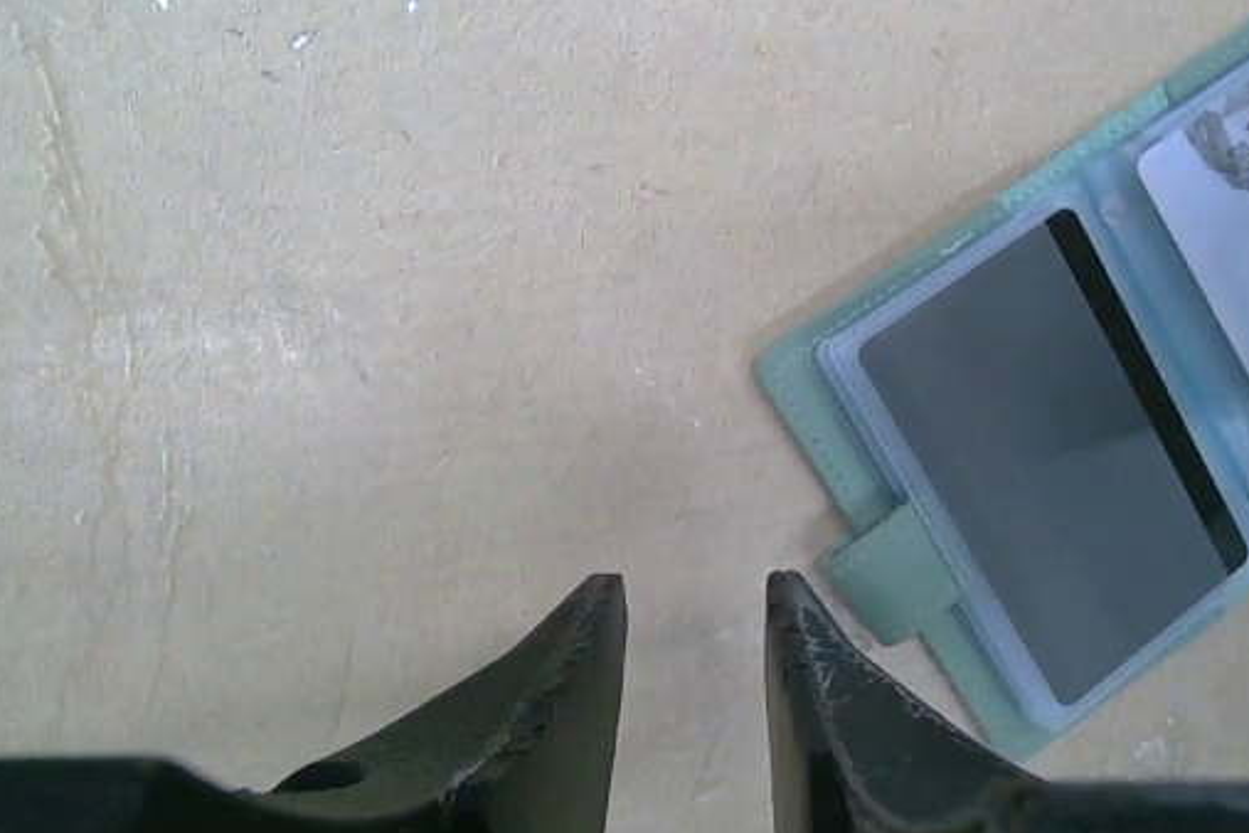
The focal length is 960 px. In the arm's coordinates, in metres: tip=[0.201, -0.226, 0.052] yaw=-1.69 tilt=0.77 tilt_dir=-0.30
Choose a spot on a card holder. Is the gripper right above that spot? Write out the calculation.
Card holder: pixel (895, 568)
Spot straight below the gripper: (667, 547)
Gap right in the picture ≈ 0.044 m
Gap up in the picture ≈ -0.004 m
Picture right, in the arm's axes = (cos(yaw), sin(yaw)) = (cos(-1.69), sin(-1.69)) = (-0.119, -0.993)
Picture up, in the arm's axes = (-sin(yaw), cos(yaw)) = (0.993, -0.119)
Move = gap right × picture right + gap up × picture up = 0.044 × (-0.119, -0.993) + (-0.004) × (0.993, -0.119) = (-0.009, -0.043) m
New position = tip + move = (0.201, -0.226) + (-0.009, -0.043) = (0.192, -0.269) m
Length of the move = √((-0.009)² + (-0.043)²) = 0.044 m
Lined up (within 0.02 m)? 0.044 ≥ 0.02, so no
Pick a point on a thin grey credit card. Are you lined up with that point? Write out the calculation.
Thin grey credit card: pixel (1021, 390)
Spot straight below the gripper: (667, 547)
Gap right in the picture ≈ 0.068 m
Gap up in the picture ≈ 0.031 m
Picture right, in the arm's axes = (cos(yaw), sin(yaw)) = (cos(-1.69), sin(-1.69)) = (-0.119, -0.993)
Picture up, in the arm's axes = (-sin(yaw), cos(yaw)) = (0.993, -0.119)
Move = gap right × picture right + gap up × picture up = 0.068 × (-0.119, -0.993) + 0.031 × (0.993, -0.119) = (0.023, -0.071) m
New position = tip + move = (0.201, -0.226) + (0.023, -0.071) = (0.224, -0.297) m
Length of the move = √(0.023² + (-0.071)²) = 0.075 m
Lined up (within 0.02 m)? 0.075 ≥ 0.02, so no
